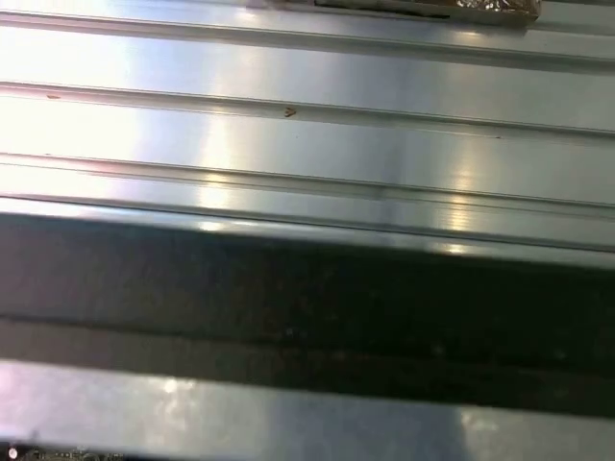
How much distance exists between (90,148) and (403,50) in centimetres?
18.1

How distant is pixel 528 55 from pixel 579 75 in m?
0.03

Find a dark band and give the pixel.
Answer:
(307, 299)

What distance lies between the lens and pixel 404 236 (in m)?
0.20

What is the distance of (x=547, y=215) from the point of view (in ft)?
0.66

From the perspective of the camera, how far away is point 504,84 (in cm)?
20.7

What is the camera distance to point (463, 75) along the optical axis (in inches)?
8.19

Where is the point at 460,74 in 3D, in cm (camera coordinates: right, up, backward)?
(8.6, 8.8, -20.8)

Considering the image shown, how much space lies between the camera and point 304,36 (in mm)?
210

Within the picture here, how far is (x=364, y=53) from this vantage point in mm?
210

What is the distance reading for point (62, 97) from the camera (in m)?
0.21

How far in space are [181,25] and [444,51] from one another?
0.482 feet

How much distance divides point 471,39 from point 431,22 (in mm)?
24

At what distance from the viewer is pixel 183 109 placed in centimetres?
21.1

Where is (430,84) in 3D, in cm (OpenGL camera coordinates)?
(6.9, 8.2, -20.8)
